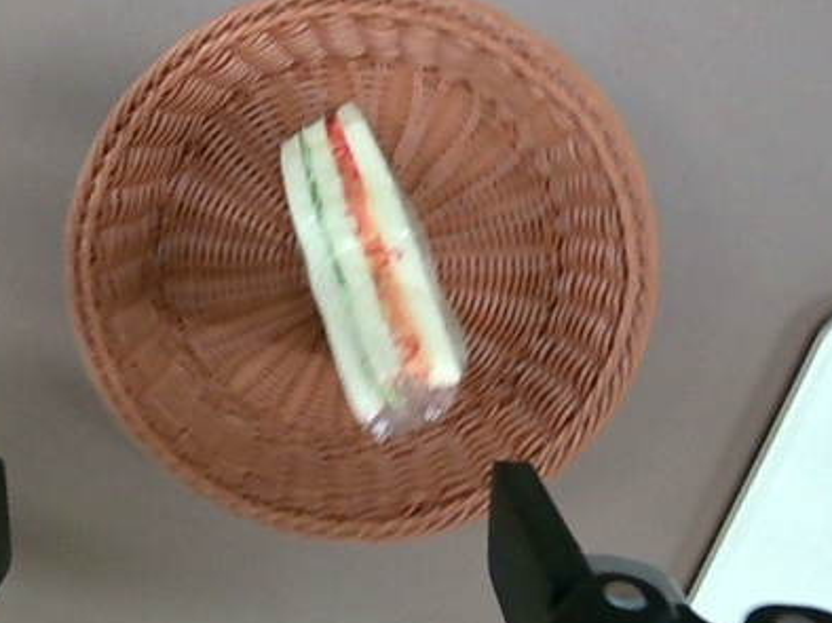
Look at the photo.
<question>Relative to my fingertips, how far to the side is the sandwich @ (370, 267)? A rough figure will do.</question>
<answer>Right by 4cm</answer>
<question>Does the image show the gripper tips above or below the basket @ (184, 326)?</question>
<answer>Below</answer>
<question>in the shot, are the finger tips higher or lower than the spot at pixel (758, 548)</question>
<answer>Higher</answer>
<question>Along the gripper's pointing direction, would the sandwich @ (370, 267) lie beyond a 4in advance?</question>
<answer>Yes</answer>
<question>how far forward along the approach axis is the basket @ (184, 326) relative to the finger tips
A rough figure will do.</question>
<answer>29cm</answer>
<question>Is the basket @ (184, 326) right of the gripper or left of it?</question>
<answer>Left</answer>
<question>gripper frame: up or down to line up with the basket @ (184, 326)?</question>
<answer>Down</answer>
